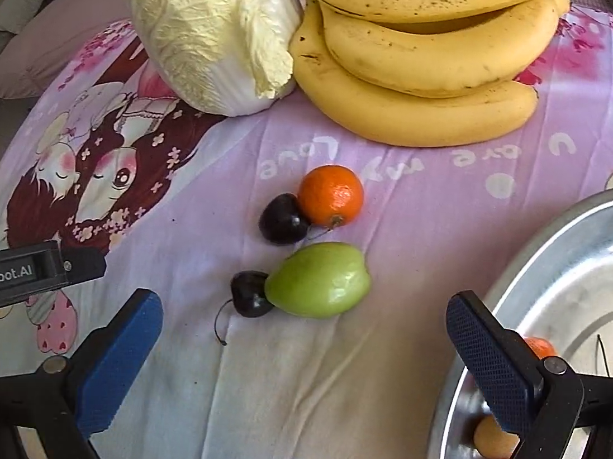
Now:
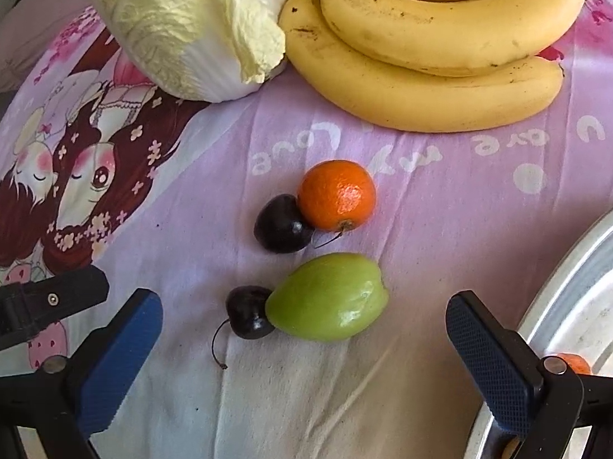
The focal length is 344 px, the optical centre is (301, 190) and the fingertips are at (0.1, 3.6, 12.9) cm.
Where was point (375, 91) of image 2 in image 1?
[368, 110]
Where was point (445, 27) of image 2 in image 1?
[425, 55]
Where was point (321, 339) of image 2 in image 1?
[311, 315]
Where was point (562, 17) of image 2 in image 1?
[532, 45]
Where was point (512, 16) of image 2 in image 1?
[485, 45]
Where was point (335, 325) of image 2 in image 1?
[324, 301]
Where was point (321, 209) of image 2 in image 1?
[316, 204]
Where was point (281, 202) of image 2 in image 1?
[283, 200]
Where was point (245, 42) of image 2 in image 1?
[260, 64]
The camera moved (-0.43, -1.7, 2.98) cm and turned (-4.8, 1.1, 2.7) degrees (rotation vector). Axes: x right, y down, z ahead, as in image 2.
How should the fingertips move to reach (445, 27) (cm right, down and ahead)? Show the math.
In image 1: (425, 55)
Lens distortion: too large to triangulate
Depth ≈ 13.5 cm
Right of the camera ≈ 6.6 cm
Down from the camera ≈ -7.5 cm
Offset = (right, down, depth) - fingertips = (6.6, -7.5, 13.5) - (0.1, 3.6, 12.9) = (6.5, -11.1, 0.6) cm
Would closing now pinch that exact spot? no
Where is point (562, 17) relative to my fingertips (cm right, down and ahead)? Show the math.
In image 1: (532, 45)
Lens distortion: too large to triangulate
Depth ≈ 12.1 cm
Right of the camera ≈ 13.4 cm
Down from the camera ≈ -8.9 cm
Offset = (right, down, depth) - fingertips = (13.4, -8.9, 12.1) - (0.1, 3.6, 12.9) = (13.3, -12.5, -0.8) cm
Would closing now pinch that exact spot? no
